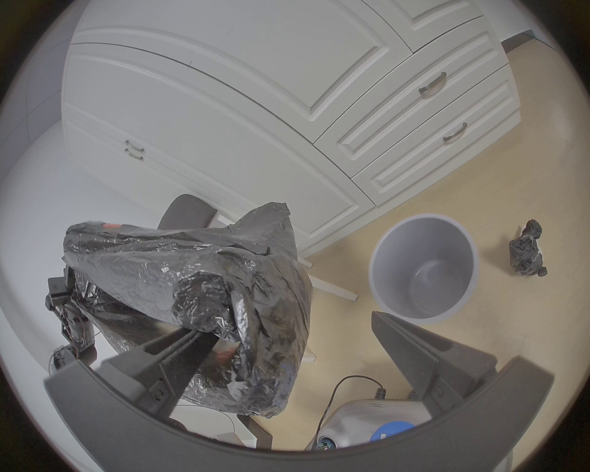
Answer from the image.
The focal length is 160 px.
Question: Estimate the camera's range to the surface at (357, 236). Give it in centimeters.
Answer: around 73.8 cm

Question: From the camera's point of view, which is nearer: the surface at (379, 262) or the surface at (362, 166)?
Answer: the surface at (379, 262)

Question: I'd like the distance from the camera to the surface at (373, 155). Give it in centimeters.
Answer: around 44.9 cm

